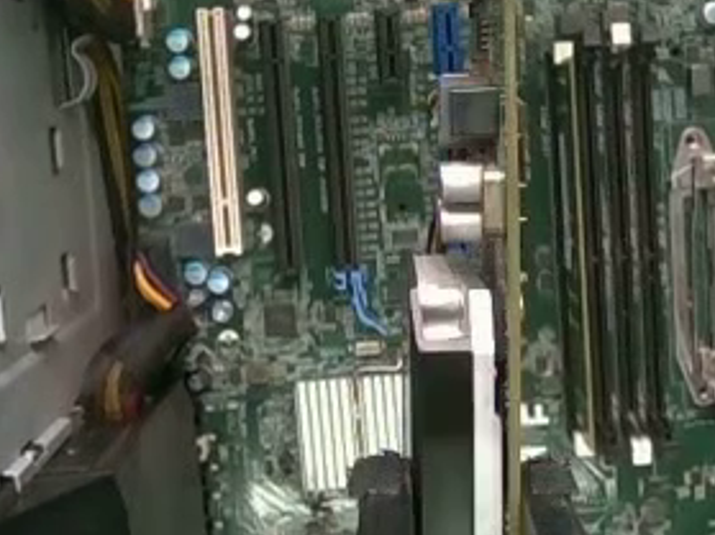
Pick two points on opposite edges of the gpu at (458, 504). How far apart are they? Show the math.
True size ≈ 1.1 cm
Edges: (413, 507), (501, 503)
Size in the image = sqrt((501 - 413)^2 + (507 - 503)^2) = 88 px
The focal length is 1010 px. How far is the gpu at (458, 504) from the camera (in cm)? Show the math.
Distance = focal length * true size / size in the image = 1010 * 1.1 / 88 = 12.6 cm
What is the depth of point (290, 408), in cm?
37.0
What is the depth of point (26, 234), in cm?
27.4
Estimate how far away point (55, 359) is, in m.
0.286
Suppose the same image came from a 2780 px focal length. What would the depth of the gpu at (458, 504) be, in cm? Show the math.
Distance = focal length * true size / size in the image = 2780 * 1.1 / 88 = 34.8 cm
